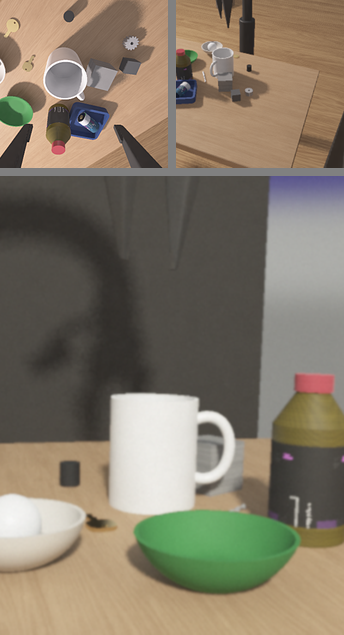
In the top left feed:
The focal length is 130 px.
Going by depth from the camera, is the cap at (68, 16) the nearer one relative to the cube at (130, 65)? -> yes
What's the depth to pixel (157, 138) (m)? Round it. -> 1.88 m
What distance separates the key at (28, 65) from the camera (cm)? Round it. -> 31 cm
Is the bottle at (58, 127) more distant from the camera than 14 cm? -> yes
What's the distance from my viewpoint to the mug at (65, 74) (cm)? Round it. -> 34 cm
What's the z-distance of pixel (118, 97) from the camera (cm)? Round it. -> 40 cm
